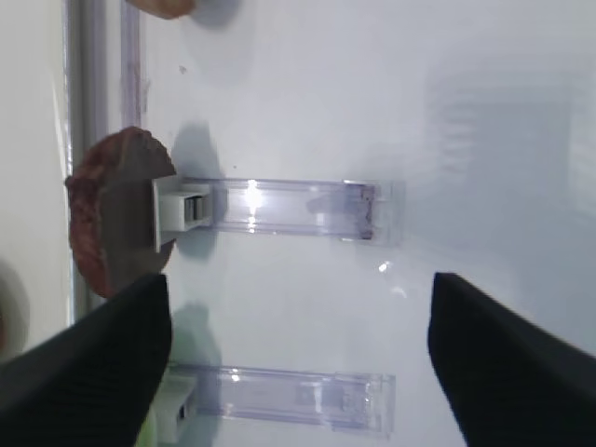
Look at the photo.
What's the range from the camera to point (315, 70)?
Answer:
The depth is 10.6 inches.
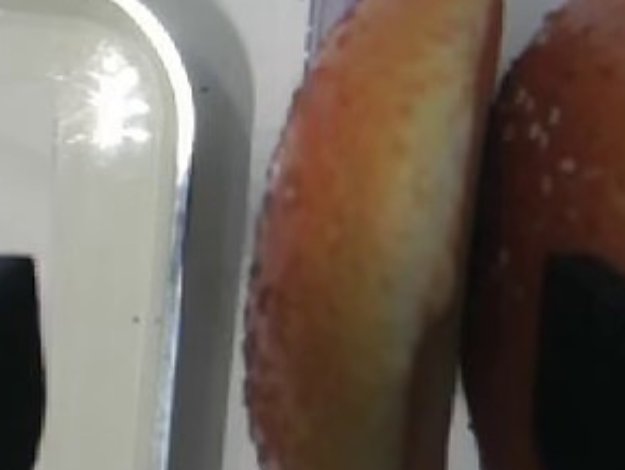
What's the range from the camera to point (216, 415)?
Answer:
The depth is 9.0 inches.
